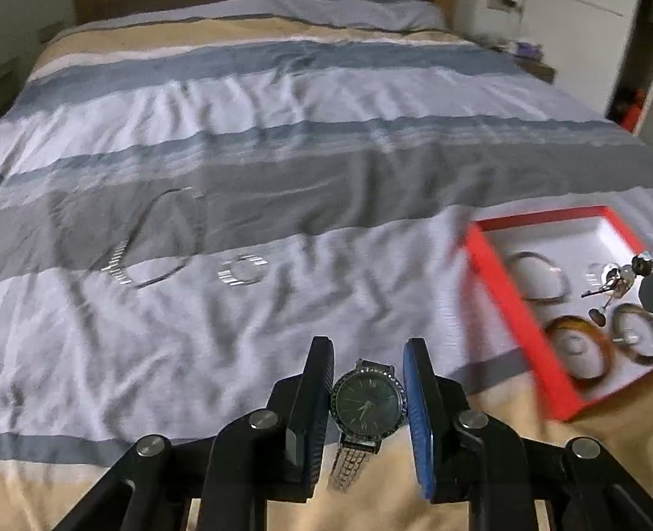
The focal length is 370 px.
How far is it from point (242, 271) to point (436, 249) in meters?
0.187

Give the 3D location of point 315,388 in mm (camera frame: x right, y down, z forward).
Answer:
(-3, 32, 93)

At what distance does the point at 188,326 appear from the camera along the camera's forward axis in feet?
0.939

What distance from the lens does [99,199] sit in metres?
0.406

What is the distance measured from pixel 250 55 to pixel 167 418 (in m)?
0.925

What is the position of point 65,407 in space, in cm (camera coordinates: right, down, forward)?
(-20.8, 11.1, 22.4)

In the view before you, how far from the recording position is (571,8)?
3.904 ft

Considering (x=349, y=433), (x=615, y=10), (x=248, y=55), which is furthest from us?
(x=615, y=10)

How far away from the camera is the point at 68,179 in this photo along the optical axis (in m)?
0.439

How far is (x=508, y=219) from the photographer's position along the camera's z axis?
0.344m

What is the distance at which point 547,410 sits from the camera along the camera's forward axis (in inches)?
9.14

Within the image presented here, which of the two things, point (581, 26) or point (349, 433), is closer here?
point (349, 433)

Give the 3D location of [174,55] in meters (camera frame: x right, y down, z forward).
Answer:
(-0.466, -0.606, 0.909)

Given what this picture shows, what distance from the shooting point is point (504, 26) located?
1.596 meters

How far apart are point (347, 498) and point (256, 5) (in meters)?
1.469

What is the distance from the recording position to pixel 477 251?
1.073 feet

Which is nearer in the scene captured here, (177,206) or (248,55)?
(177,206)

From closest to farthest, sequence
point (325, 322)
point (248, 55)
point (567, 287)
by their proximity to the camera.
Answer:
point (325, 322), point (567, 287), point (248, 55)

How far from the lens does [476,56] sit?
991 mm

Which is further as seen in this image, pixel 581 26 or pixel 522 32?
pixel 522 32

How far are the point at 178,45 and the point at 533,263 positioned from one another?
1188 mm

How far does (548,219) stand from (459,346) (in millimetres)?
199

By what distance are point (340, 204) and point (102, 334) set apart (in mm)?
273
